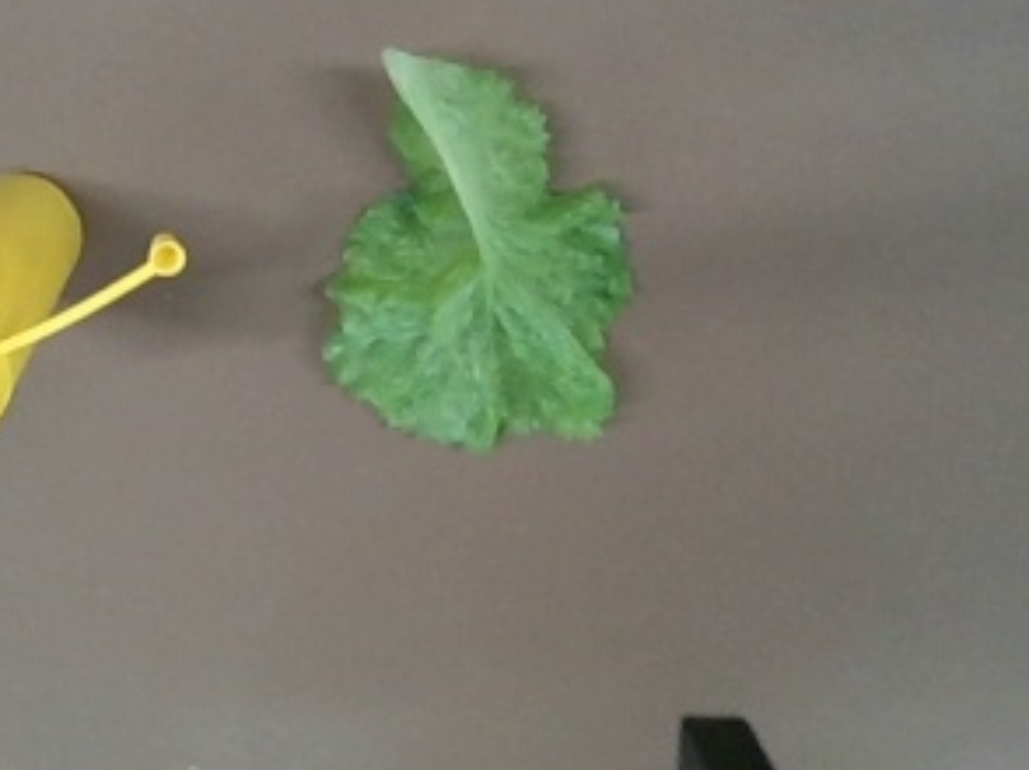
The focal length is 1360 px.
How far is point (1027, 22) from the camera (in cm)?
48.5
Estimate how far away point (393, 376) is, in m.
0.52
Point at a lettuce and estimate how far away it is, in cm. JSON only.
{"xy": [477, 271], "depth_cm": 49.1}
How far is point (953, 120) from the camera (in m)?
0.50
